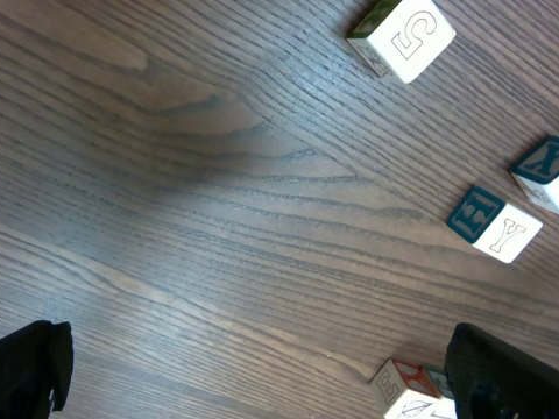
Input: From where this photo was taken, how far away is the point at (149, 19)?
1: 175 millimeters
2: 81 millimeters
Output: 1: 175 millimeters
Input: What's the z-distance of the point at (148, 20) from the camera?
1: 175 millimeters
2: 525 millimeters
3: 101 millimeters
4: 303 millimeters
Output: 1: 175 millimeters
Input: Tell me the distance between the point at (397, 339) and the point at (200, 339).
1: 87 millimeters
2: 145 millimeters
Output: 2: 145 millimeters
